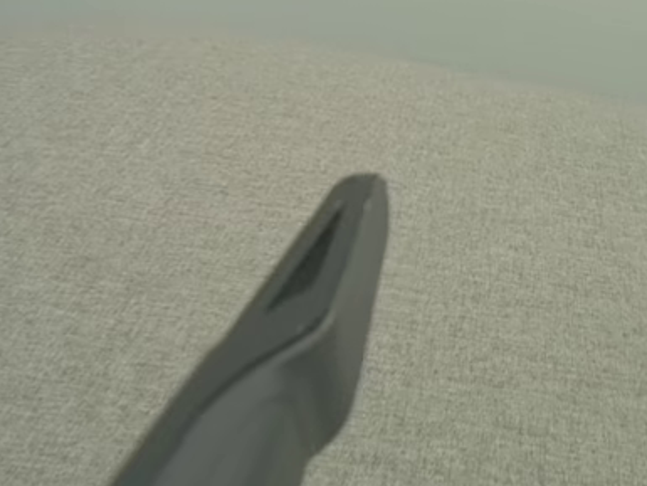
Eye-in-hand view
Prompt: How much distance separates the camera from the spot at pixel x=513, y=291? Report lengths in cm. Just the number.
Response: 29.5

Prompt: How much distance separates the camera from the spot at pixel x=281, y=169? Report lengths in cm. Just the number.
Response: 35.7

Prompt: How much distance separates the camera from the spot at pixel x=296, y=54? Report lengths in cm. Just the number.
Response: 46.6

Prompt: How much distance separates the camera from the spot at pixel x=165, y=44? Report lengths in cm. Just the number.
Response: 46.8

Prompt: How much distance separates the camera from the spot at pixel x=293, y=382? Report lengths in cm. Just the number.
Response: 8.2

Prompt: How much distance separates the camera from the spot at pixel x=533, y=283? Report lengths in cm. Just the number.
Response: 29.8

